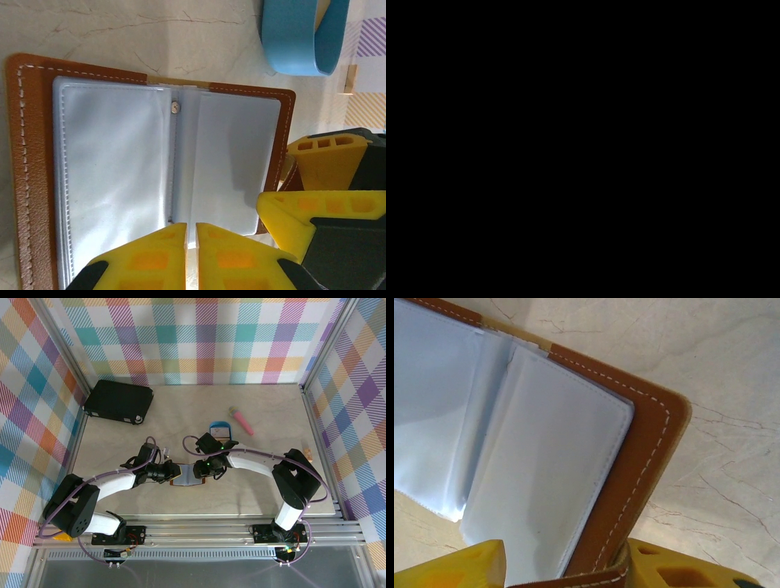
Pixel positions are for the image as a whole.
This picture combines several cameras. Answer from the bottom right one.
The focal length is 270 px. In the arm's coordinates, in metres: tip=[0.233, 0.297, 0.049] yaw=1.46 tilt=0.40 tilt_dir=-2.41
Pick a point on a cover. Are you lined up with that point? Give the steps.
Cover: pixel (640, 458)
Going straight down, the gripper lands at: (558, 554)
Offset right in the image: about 0.025 m
Offset up in the image: about 0.030 m
Image right, in the arm's axes = (cos(yaw), sin(yaw)) = (cos(1.46), sin(1.46)) = (0.111, 0.994)
Image up, in the arm's axes = (-sin(yaw), cos(yaw)) = (-0.994, 0.111)
Move = offset right * image right + offset up * image up = 0.025 * (0.111, 0.994) + 0.030 * (-0.994, 0.111) = (-0.027, 0.028) m
Goal = tip + move = (0.233, 0.297) + (-0.027, 0.028) = (0.206, 0.325) m
Length of the move = sqrt((-0.027)^2 + 0.028^2) = 0.039 m
Lined up (within 0.02 m)? 0.039 >= 0.02, so no
